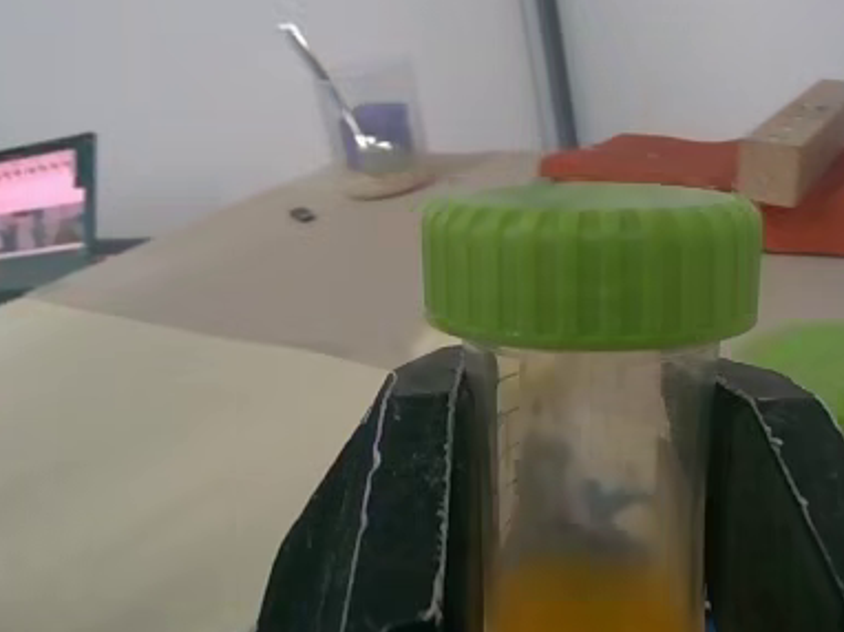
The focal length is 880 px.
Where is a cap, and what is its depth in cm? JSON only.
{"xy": [535, 266], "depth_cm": 7.4}
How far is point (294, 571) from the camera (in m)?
0.063
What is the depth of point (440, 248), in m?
0.079
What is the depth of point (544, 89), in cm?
104.9
